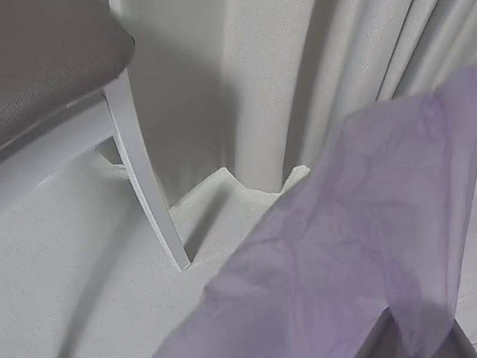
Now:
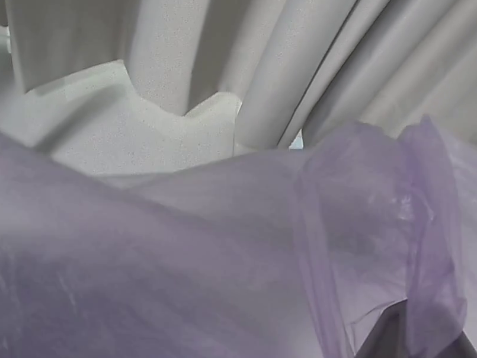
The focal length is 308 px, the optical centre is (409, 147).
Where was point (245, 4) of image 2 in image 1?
[304, 119]
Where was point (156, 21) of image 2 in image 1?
[254, 145]
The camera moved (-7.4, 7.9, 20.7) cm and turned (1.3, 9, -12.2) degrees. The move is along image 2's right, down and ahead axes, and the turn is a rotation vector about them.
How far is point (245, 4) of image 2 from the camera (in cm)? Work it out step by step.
In image 1: (304, 119)
Lens distortion: too large to triangulate
Depth by eye ~ 31.8 cm
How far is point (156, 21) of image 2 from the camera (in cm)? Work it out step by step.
In image 1: (254, 145)
Lens distortion: too large to triangulate
Depth by eye ~ 26.5 cm
